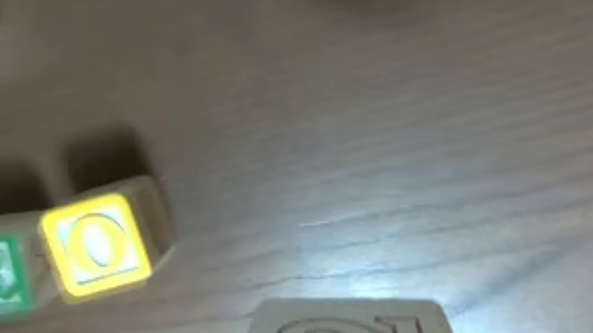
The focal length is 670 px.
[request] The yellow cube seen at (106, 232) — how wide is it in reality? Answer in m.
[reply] ~0.039 m
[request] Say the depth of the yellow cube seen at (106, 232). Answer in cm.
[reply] ~21.5 cm
